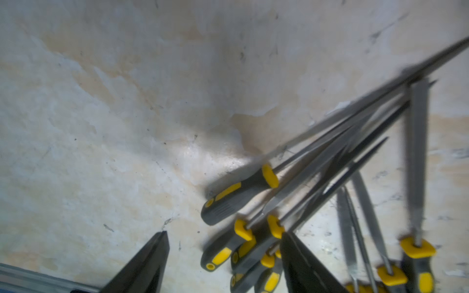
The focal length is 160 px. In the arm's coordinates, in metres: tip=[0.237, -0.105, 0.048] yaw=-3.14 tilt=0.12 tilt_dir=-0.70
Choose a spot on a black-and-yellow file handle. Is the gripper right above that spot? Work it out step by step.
Black-and-yellow file handle: at (220, 206)
Going straight down, the gripper lands at: (231, 209)
Offset right in the picture ≈ -0.008 m
Offset up in the picture ≈ 0.002 m
Picture right, in the arm's axes = (cos(yaw), sin(yaw)) = (cos(-3.14), sin(-3.14)) = (-1.000, -0.002)
Picture up, in the arm's axes = (-sin(yaw), cos(yaw)) = (0.002, -1.000)
Move = offset right × picture right + offset up × picture up = -0.008 × (-1.000, -0.002) + 0.002 × (0.002, -1.000) = (0.008, -0.002) m
New position = tip + move = (0.237, -0.105) + (0.008, -0.002) = (0.245, -0.107) m
Length of the move = √(0.008² + (-0.002)²) = 0.008 m
Lined up (within 0.02 m)? 0.008 < 0.02, so yes
